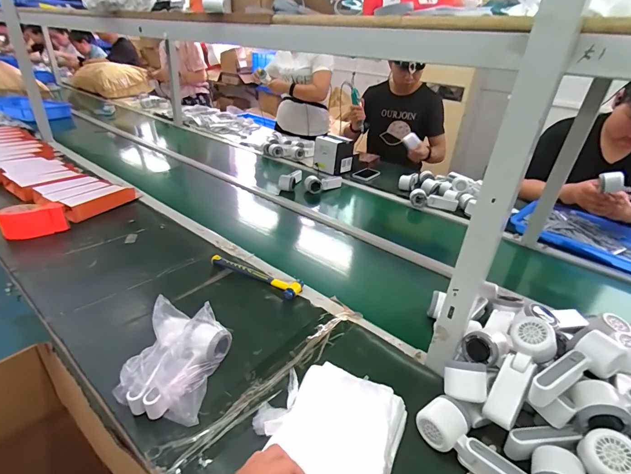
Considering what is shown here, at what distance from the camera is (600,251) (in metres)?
1.031

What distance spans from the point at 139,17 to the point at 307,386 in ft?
3.175

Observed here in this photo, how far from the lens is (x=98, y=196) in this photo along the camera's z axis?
3.391ft

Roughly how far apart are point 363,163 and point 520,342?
48.59 inches

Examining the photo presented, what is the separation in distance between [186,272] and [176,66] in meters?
2.142

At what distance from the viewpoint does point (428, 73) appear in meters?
2.310

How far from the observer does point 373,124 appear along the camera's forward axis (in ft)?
6.016

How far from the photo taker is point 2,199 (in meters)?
1.122

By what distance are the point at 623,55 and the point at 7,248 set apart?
1.229m

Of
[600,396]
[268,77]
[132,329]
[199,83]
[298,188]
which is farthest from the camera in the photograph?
[199,83]

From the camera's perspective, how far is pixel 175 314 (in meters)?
0.613

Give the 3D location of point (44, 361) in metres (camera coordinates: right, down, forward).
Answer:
(-0.579, 0.267, 0.729)

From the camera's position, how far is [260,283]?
0.800m

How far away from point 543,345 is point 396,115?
1.480 meters

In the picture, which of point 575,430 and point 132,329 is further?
point 132,329

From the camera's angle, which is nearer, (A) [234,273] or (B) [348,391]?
(B) [348,391]

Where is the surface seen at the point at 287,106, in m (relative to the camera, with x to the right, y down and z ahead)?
(-0.166, -0.765, 2.027)

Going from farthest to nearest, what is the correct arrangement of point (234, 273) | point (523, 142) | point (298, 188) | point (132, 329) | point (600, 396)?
point (298, 188) > point (234, 273) > point (132, 329) > point (600, 396) > point (523, 142)

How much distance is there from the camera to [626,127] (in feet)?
3.955

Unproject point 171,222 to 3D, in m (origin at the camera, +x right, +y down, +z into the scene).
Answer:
(-0.439, -0.044, 1.046)

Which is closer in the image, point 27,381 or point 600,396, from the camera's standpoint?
point 600,396

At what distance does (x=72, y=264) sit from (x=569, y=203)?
152.9 cm

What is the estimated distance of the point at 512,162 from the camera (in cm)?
43.3
